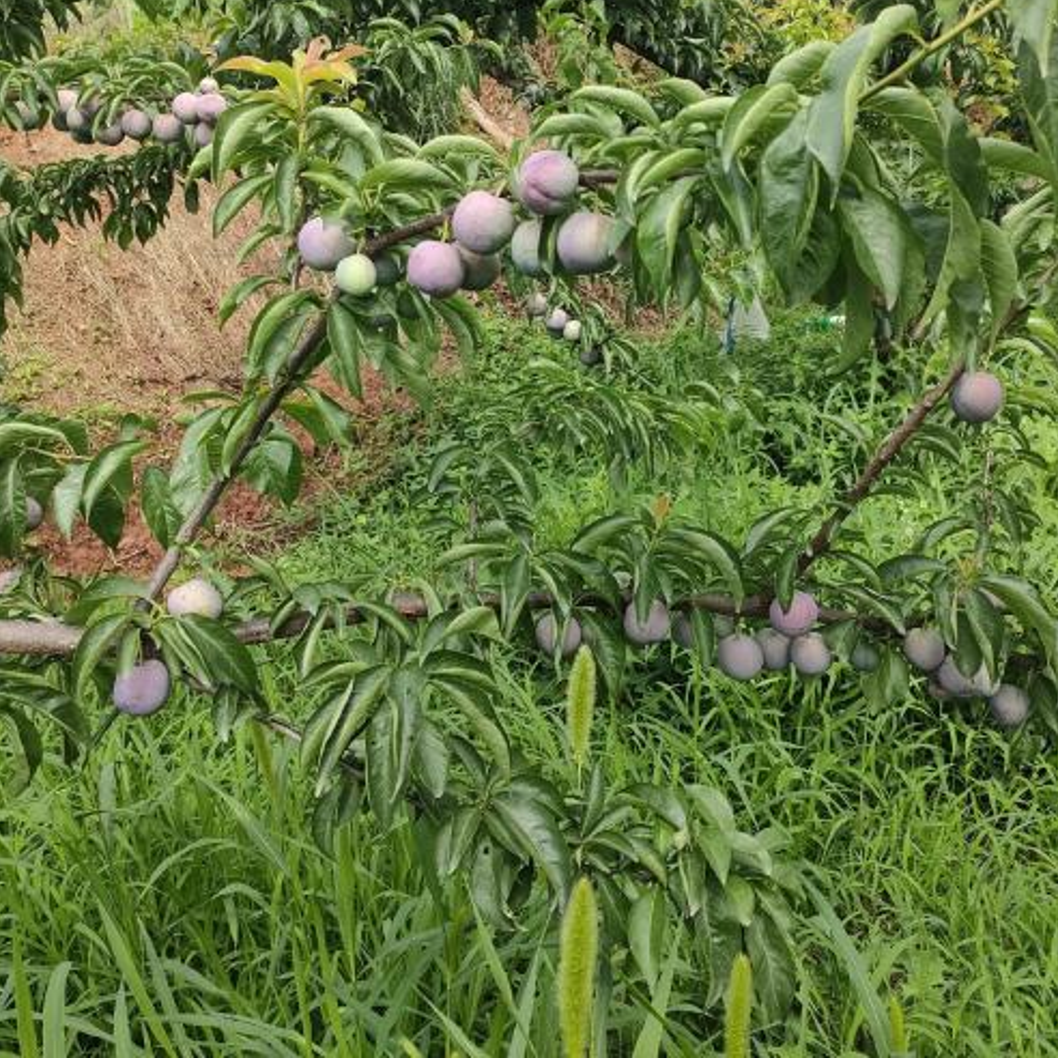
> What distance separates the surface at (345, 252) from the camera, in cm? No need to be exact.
114 centimeters
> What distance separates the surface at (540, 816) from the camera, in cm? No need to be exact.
116 centimeters
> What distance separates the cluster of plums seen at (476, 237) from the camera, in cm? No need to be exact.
107 centimeters
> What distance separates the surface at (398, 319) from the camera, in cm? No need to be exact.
118 centimeters
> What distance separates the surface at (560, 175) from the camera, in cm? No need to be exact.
105 centimeters
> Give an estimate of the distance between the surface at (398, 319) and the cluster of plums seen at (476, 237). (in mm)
147 millimeters
